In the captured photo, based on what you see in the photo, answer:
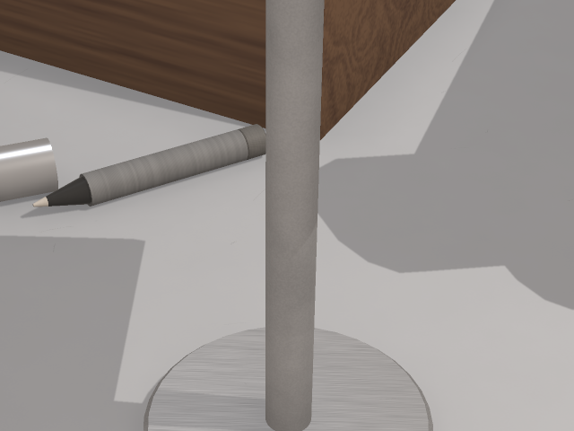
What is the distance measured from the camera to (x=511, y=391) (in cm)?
52.4

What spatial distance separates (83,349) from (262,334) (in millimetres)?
76

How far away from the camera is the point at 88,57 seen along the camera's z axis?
2.372ft

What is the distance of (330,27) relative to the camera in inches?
25.46

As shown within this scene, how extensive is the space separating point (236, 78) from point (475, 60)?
0.157 meters

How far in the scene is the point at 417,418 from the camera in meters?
0.499

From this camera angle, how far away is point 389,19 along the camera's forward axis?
71.9 centimetres

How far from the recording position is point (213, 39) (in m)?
0.673

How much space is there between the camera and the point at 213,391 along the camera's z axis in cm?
51.0

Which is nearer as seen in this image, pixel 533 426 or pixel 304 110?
pixel 304 110

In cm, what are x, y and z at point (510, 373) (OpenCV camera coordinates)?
(9.3, 6.6, 53.2)

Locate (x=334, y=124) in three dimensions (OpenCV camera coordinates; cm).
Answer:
(2.5, -4.9, 68.9)

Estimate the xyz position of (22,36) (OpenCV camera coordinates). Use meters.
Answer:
(-0.153, -0.104, 0.740)

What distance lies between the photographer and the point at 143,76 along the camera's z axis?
0.711 meters

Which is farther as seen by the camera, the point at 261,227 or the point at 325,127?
the point at 325,127

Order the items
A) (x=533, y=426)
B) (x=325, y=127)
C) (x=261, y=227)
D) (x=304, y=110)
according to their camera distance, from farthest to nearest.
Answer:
(x=325, y=127) → (x=261, y=227) → (x=533, y=426) → (x=304, y=110)

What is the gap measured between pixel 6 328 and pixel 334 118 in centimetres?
22.4

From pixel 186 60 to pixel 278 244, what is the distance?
27.2 cm

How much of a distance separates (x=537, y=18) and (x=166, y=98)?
0.247 meters

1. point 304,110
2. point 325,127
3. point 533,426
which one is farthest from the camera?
point 325,127

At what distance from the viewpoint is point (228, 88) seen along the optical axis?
26.98 inches

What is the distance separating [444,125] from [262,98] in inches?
3.96
